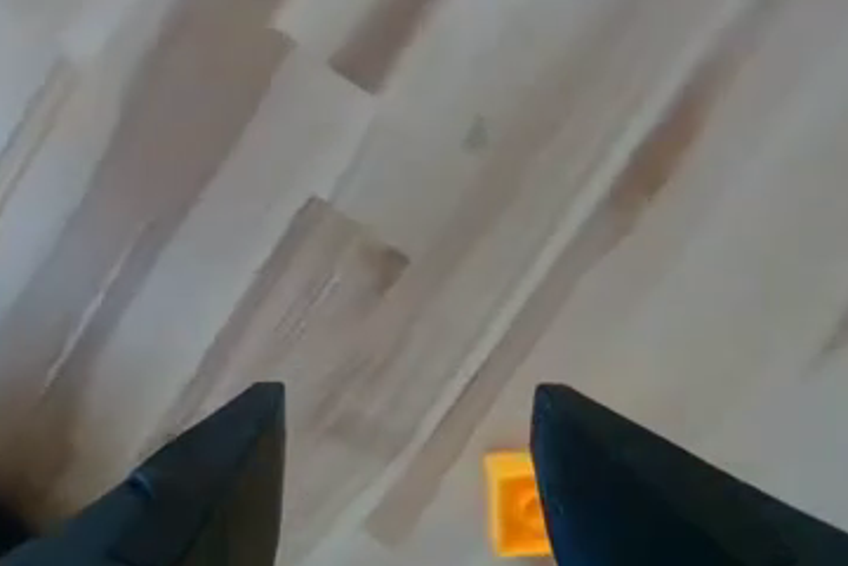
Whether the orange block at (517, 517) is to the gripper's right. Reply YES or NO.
YES

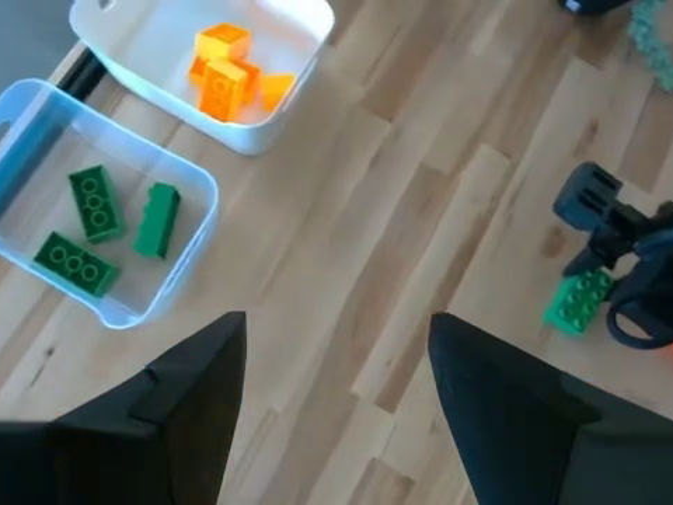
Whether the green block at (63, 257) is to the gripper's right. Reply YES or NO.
NO

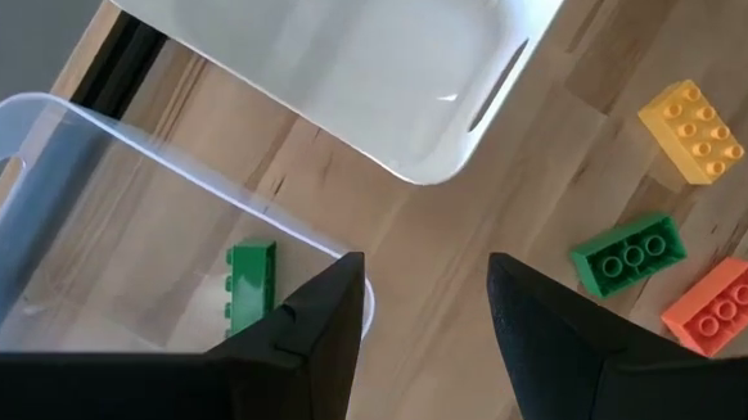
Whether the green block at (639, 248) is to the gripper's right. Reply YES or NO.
YES

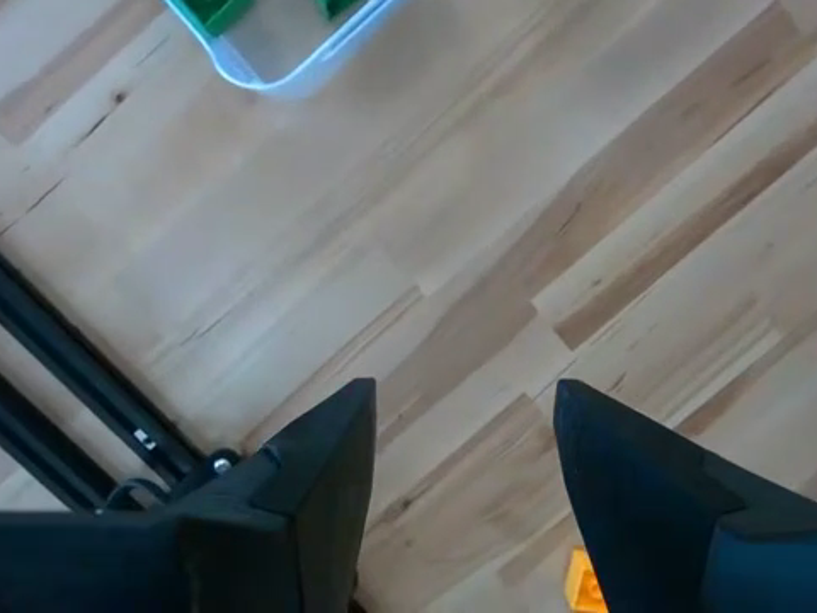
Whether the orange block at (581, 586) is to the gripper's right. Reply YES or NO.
YES

